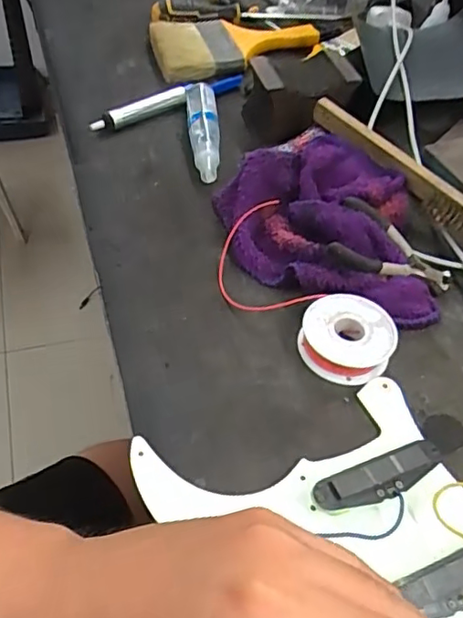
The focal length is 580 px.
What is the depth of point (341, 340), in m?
0.388
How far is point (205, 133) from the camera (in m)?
0.543
